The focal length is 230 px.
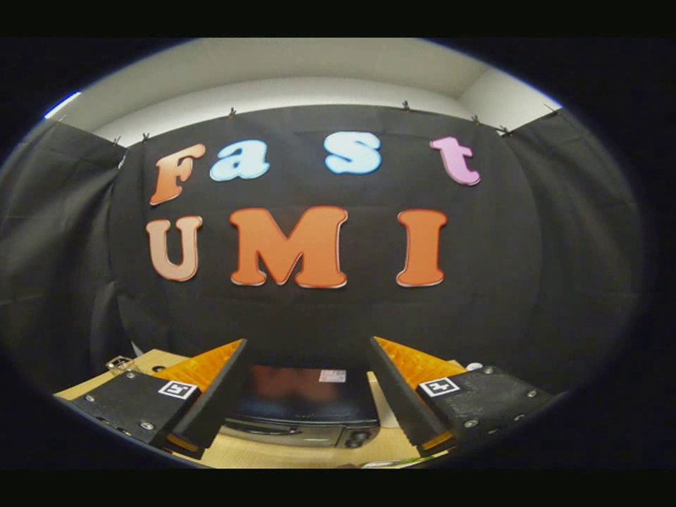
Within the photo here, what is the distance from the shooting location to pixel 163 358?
605 mm

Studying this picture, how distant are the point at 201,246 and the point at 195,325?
13.30 inches

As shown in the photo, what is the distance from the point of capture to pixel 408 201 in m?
0.686

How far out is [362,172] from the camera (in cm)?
67.8

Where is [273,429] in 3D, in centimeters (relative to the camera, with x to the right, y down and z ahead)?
(-10.8, 38.2, 29.8)

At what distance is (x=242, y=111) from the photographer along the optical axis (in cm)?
74.6

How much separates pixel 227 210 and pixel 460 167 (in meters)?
0.826

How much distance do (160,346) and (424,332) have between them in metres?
1.055

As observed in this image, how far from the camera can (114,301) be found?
653 mm

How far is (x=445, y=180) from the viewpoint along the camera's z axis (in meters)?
0.694

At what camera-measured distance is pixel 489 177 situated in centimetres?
70.9

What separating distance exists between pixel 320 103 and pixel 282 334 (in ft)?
3.279

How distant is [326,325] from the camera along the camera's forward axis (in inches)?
26.74

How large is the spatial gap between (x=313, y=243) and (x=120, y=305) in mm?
962

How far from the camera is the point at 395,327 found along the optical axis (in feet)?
2.248

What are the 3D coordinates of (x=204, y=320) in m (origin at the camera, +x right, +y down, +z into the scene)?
(-0.463, 0.268, 0.681)

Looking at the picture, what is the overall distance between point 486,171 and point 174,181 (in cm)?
118.7

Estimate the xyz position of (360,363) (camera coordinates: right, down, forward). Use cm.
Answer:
(8.3, 41.4, 68.2)
